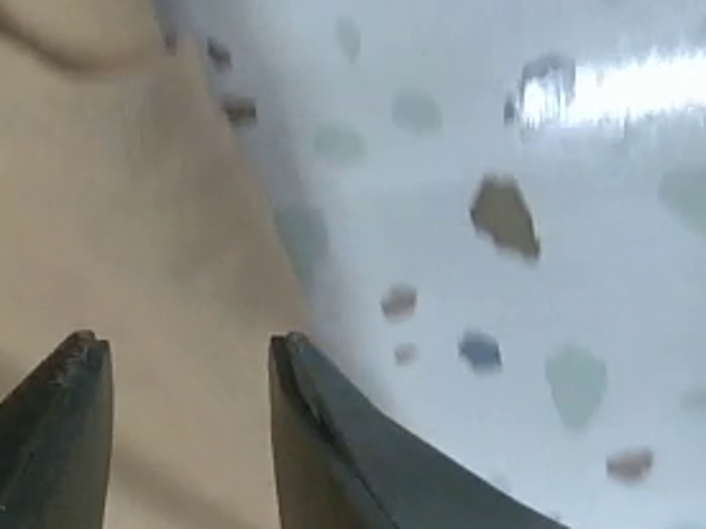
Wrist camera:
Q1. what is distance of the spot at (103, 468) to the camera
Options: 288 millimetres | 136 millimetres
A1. 136 millimetres

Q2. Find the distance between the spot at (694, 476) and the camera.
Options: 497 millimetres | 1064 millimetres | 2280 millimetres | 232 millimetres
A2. 232 millimetres

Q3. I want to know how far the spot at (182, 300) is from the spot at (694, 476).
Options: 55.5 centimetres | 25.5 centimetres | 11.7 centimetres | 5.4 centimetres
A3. 11.7 centimetres

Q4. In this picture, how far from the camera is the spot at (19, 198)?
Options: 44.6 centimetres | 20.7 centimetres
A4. 20.7 centimetres

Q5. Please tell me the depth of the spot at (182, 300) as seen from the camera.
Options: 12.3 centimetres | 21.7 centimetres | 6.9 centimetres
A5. 21.7 centimetres

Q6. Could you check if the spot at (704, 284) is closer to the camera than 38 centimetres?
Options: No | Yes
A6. Yes

